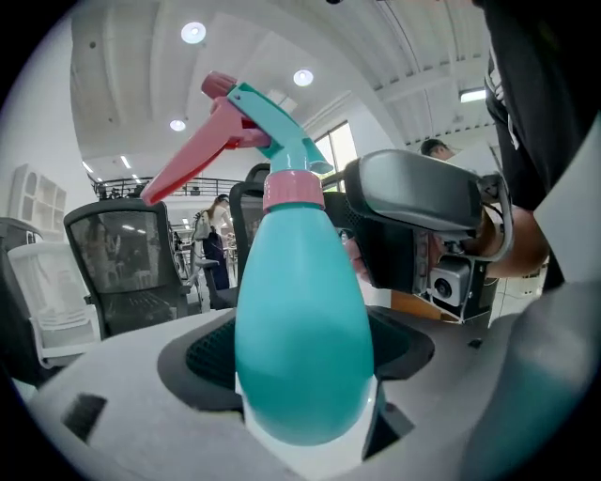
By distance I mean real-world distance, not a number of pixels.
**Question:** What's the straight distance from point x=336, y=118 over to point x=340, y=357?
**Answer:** roughly 529.3 centimetres

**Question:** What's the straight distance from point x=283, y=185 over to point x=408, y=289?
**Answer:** roughly 14.0 centimetres

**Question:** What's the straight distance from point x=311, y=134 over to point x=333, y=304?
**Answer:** roughly 590.4 centimetres

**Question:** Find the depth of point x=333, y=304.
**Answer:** Somewhere near 6.9 centimetres.

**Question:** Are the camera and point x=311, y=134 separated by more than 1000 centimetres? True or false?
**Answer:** False

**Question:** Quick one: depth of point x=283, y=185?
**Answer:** 8.8 centimetres from the camera.

